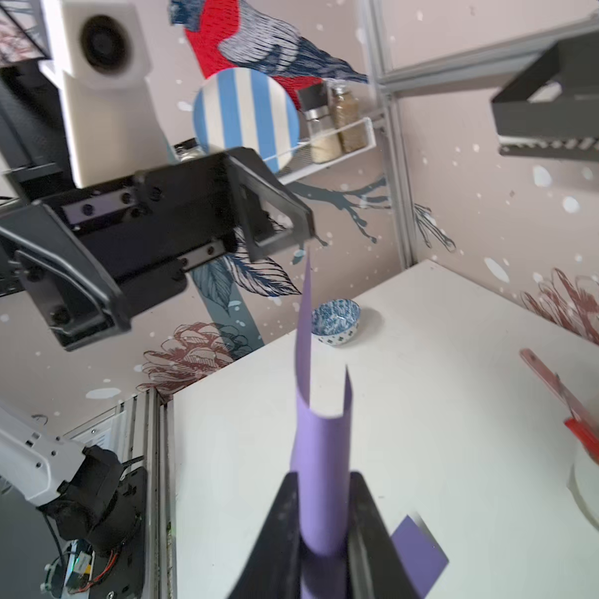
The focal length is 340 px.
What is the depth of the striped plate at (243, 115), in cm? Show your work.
Actual size ≈ 20.0 cm
Edges: (195, 101), (299, 131)
Size in pixels = √((299 − 195)² + (131 − 101)²) = 108 px
Depth = focal length × actual size / size in pixels = 340 × 20.0 / 108 = 63.0 cm
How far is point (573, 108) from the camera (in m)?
0.302
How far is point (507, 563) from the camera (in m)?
0.364
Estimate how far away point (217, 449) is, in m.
0.597
